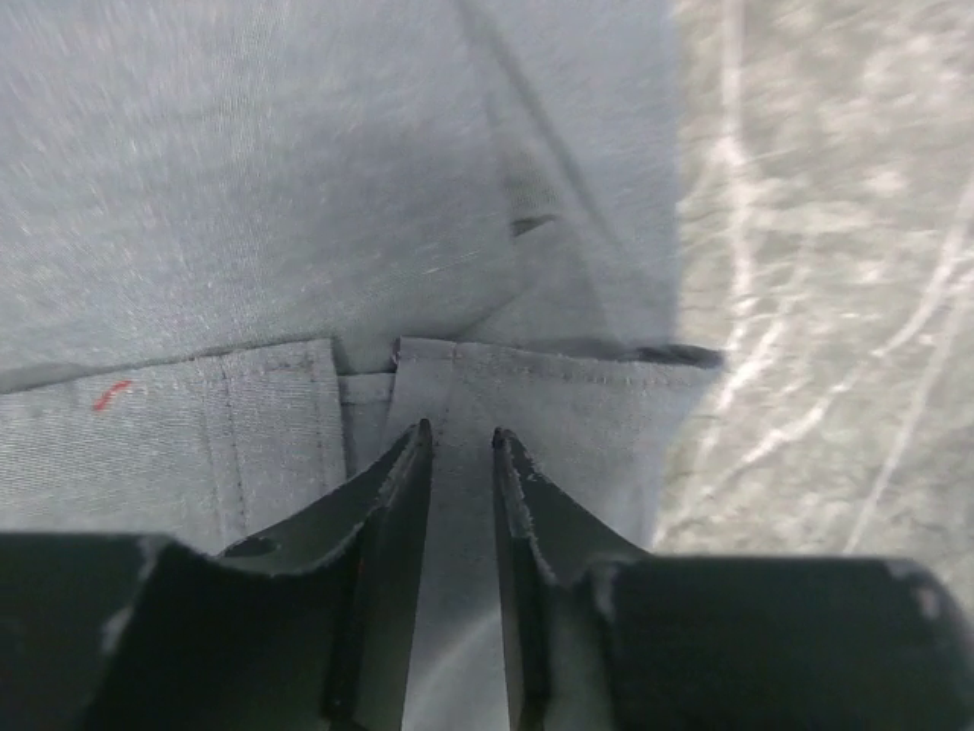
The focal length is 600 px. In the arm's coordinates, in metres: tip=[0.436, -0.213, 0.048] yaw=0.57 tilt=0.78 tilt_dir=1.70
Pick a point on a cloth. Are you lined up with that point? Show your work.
Cloth: pixel (302, 229)
Where the gripper would land if it went straight down: (440, 423)
Gap right in the picture ≈ -0.034 m
Gap up in the picture ≈ 0.051 m
Picture right, in the arm's axes = (cos(yaw), sin(yaw)) = (cos(0.57), sin(0.57)) = (0.842, 0.540)
Picture up, in the arm's axes = (-sin(yaw), cos(yaw)) = (-0.540, 0.842)
Move = gap right × picture right + gap up × picture up = -0.034 × (0.842, 0.540) + 0.051 × (-0.540, 0.842) = (-0.056, 0.025) m
Target = tip + move = (0.436, -0.213) + (-0.056, 0.025) = (0.380, -0.188) m
Length of the move = √((-0.056)² + 0.025²) = 0.061 m
Lined up (within 0.02 m)? 0.061 ≥ 0.02, so no
